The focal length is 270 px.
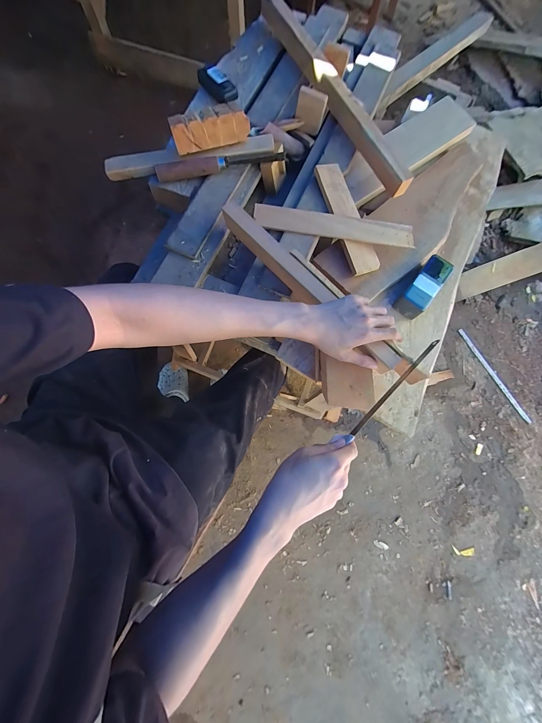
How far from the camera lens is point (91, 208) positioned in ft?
4.585

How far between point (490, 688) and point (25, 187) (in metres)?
2.923

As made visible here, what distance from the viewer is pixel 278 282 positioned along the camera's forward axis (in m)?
0.527

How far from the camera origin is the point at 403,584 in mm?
1031

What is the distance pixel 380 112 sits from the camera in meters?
0.731

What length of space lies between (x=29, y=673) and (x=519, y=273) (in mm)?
1813

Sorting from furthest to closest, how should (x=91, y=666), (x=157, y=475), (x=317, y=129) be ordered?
(x=317, y=129) → (x=157, y=475) → (x=91, y=666)

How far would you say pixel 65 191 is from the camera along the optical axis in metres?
1.412

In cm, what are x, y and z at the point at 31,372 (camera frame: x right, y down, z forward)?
(-23.0, 1.1, 26.2)

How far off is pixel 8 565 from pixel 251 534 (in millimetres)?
210

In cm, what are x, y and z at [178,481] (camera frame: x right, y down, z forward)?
(-15.2, 19.8, 44.9)

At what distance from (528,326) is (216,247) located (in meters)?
1.521

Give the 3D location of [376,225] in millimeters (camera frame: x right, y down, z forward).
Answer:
(215, -278, 558)

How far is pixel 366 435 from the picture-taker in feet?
3.750

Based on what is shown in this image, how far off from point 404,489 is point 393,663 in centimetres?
58.3

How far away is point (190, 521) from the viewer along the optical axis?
1.439 ft

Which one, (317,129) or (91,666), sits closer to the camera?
(91,666)

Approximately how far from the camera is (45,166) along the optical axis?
4.554 ft

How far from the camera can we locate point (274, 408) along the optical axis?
45.03 inches

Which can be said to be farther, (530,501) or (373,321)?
(530,501)

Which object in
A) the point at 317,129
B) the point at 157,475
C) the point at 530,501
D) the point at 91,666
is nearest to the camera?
the point at 91,666

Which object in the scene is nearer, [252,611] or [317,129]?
[317,129]

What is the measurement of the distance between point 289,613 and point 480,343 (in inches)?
54.15
